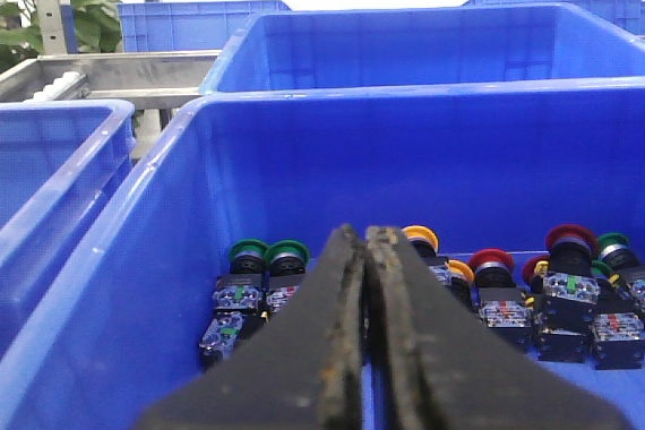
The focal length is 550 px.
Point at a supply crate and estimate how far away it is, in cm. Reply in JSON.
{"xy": [318, 50], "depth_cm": 75.0}
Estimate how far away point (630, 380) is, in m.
0.383
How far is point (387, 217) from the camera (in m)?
0.489
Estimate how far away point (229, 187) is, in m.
0.467
